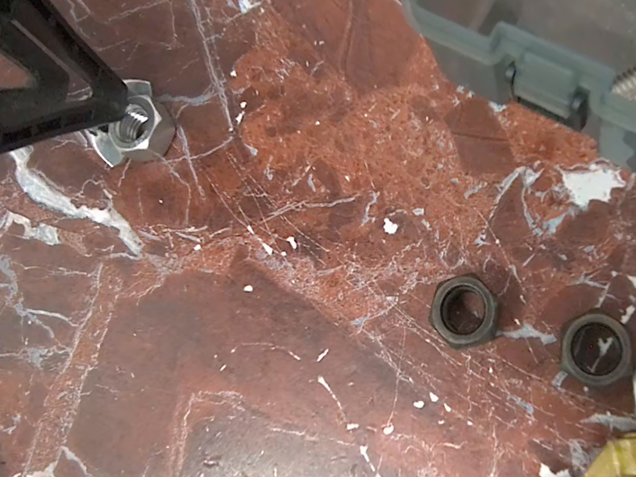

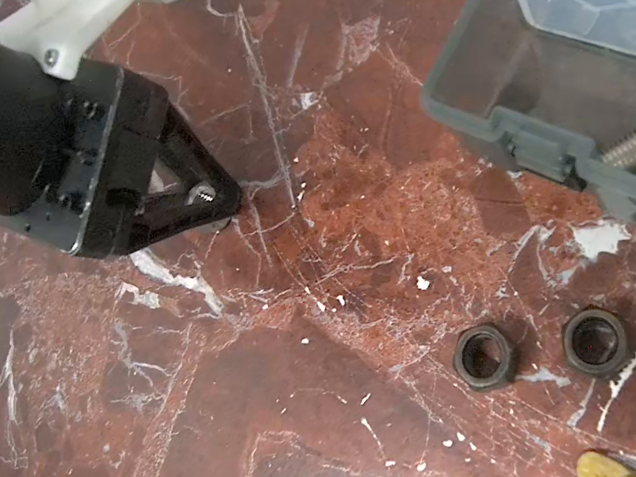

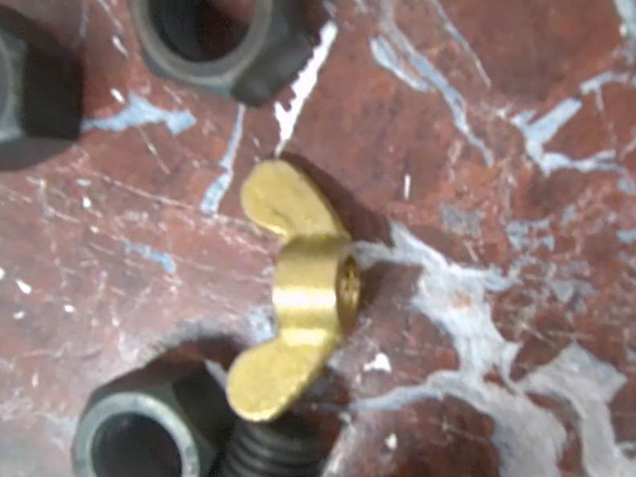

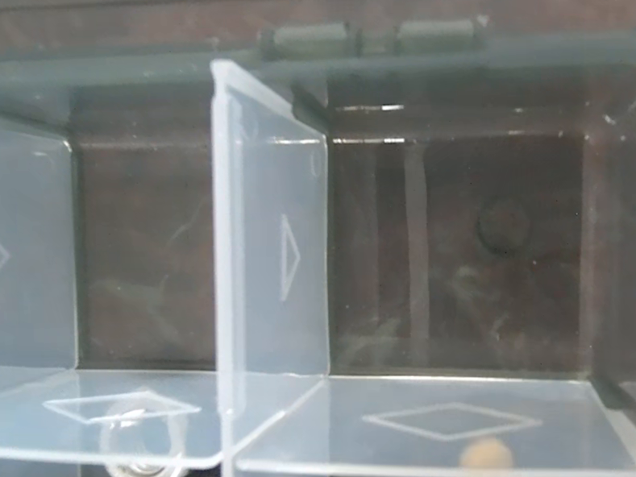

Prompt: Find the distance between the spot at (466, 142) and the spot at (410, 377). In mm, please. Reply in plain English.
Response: The direct distance between the spot at (466, 142) and the spot at (410, 377) works out to 60 millimetres.

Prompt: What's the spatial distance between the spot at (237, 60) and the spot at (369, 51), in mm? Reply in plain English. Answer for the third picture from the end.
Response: The real-world distance between the spot at (237, 60) and the spot at (369, 51) is approximately 92 millimetres.

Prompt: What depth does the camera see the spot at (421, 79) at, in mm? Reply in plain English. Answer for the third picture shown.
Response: The spot at (421, 79) sits 92 millimetres from the camera.

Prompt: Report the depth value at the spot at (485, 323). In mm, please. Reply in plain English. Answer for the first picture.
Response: As far as I can tell, the spot at (485, 323) is 180 millimetres from the camera.

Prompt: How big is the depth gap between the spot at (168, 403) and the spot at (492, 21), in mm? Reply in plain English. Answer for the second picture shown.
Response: Relative to the spot at (492, 21), the spot at (168, 403) is further back by 86 millimetres.

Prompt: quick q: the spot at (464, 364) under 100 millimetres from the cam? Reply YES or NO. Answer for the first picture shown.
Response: NO

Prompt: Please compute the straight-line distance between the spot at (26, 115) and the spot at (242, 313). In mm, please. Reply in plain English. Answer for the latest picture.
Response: Taking depth into account, the spot at (26, 115) and the spot at (242, 313) are 87 millimetres apart.

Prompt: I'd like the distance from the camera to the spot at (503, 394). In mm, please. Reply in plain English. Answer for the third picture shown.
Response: The camera is separated from the spot at (503, 394) by 91 millimetres.

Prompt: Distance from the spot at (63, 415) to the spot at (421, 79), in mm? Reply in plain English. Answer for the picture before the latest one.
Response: The real-world distance between the spot at (421, 79) and the spot at (63, 415) is approximately 92 millimetres.

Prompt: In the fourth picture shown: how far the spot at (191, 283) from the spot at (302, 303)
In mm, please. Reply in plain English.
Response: The spot at (302, 303) lies at a distance from the spot at (191, 283) of about 46 millimetres.

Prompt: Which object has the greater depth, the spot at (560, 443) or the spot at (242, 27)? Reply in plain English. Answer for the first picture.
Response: Of the spot at (560, 443) and the spot at (242, 27), the one sitting further away is the spot at (242, 27).

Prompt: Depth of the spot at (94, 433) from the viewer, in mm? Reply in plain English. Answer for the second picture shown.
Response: Seen from the camera, the spot at (94, 433) lies at a depth of 329 millimetres.

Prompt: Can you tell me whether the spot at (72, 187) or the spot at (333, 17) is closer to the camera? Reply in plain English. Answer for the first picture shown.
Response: Checking the spot at (72, 187) against the spot at (333, 17), the one with less depth is the spot at (333, 17).

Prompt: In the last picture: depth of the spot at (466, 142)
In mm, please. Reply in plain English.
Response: The estimated depth of the spot at (466, 142) from the camera is 137 millimetres.

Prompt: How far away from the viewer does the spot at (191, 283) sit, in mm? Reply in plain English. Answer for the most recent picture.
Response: As far as I can tell, the spot at (191, 283) is 162 millimetres from the camera.

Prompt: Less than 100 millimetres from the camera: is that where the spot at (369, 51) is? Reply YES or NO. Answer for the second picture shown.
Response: NO

